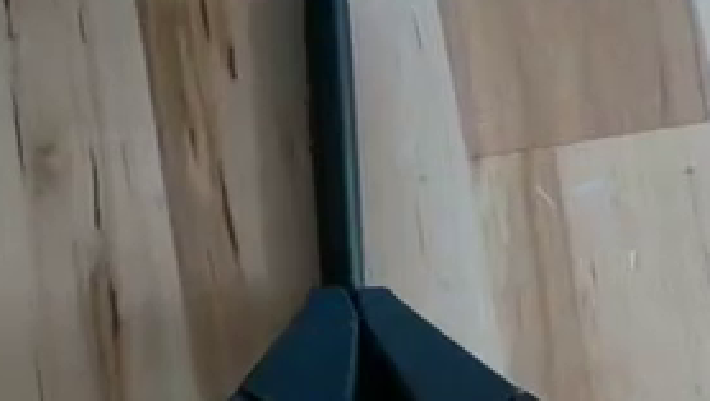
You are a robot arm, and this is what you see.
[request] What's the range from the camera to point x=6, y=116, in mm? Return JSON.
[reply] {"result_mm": 106}
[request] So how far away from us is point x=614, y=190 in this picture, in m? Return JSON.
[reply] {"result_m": 0.129}
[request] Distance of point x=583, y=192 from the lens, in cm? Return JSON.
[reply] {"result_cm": 12.7}
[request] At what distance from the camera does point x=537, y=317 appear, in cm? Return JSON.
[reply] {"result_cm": 12.3}
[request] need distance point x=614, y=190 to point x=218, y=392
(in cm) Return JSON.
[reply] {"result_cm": 6.6}
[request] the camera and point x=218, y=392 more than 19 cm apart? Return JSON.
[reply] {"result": false}
